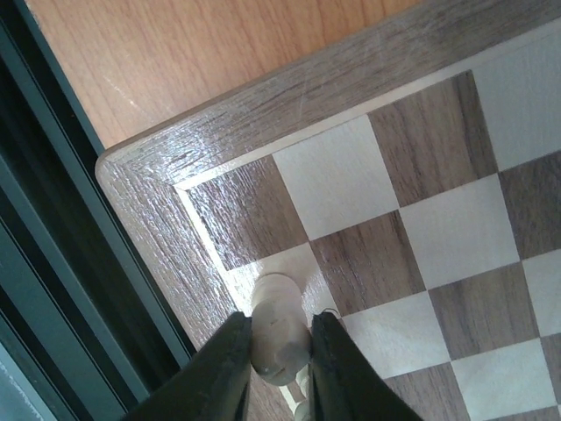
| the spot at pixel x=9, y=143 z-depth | 14.5 centimeters |
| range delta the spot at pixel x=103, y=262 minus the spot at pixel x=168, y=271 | 4.7 centimeters |
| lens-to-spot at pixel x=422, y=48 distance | 9.2 centimeters |
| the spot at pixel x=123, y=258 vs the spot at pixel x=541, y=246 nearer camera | the spot at pixel x=541, y=246 |
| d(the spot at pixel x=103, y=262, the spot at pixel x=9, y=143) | 6.5 centimeters |
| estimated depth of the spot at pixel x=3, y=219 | 14.9 centimeters |
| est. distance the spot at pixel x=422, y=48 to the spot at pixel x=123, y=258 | 15.7 centimeters |
